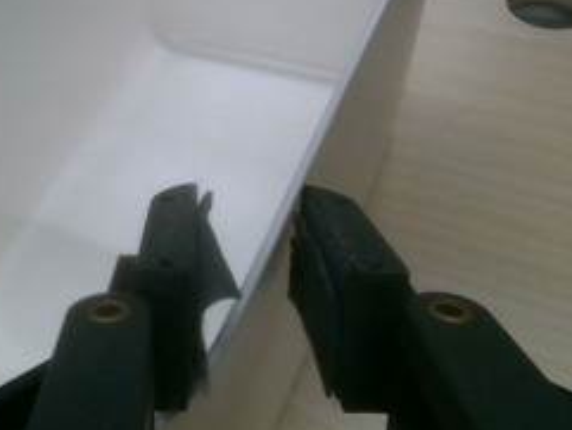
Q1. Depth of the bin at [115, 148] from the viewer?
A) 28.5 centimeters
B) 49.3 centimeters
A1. A

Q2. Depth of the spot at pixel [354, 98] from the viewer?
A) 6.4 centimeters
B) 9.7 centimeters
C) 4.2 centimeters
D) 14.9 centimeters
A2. D

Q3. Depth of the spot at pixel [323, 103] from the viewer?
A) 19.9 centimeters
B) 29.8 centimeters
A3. B

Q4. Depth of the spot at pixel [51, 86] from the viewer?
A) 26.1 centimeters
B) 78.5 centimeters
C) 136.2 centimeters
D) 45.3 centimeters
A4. A

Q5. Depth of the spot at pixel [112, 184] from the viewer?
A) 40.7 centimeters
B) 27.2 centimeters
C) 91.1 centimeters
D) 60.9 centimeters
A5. B

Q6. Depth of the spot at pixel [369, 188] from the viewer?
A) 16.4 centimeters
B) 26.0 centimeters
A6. B

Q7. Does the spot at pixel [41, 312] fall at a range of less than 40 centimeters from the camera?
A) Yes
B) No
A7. A

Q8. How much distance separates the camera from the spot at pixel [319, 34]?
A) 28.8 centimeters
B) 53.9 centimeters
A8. A

